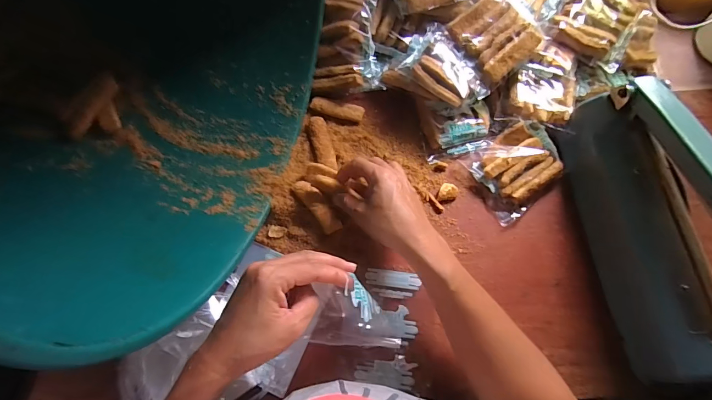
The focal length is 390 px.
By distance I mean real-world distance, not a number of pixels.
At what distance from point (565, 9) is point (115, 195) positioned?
57.7 centimetres

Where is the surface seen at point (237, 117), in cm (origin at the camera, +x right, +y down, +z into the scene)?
(-14.6, -10.1, 47.5)

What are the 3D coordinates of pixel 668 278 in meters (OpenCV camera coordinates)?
(0.298, 0.075, 0.368)

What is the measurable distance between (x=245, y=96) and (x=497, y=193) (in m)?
0.328

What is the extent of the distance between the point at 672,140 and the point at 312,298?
1.176 feet

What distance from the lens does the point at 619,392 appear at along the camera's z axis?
39.6 centimetres

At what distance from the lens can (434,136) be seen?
0.472 meters

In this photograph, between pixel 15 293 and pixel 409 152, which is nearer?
pixel 15 293

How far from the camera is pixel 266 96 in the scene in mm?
476

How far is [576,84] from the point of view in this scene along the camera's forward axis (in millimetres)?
481

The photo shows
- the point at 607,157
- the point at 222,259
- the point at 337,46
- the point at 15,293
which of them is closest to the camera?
the point at 15,293

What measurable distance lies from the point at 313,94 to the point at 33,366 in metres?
0.392

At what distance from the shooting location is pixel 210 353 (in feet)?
0.929

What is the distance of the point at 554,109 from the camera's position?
46.9 centimetres

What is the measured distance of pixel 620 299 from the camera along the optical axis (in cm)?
40.9

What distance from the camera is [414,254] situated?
35.1 centimetres

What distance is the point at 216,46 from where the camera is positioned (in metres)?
0.482

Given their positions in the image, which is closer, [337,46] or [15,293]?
[15,293]

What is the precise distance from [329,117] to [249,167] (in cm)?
12.1

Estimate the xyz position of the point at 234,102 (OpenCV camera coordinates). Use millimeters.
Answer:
(-150, -121, 477)

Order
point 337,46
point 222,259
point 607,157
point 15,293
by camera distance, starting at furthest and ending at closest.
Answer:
point 337,46 → point 607,157 → point 222,259 → point 15,293
